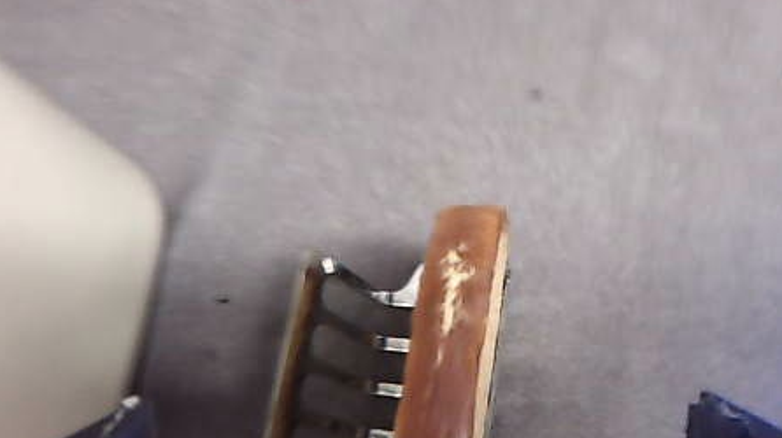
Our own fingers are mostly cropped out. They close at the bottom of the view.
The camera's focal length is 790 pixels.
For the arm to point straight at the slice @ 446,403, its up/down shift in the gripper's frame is 2.5 centimetres down.
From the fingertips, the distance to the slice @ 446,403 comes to 5.4 centimetres.
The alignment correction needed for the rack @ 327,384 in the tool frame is 4.1 centimetres left and 9.4 centimetres down.
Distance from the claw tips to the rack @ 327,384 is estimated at 20.8 centimetres.
